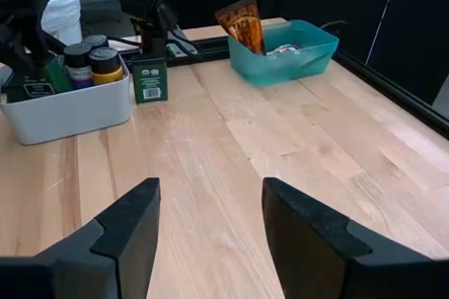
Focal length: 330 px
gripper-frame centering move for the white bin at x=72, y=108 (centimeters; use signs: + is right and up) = (-17.3, -8.4)
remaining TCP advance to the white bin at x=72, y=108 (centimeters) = 37.7
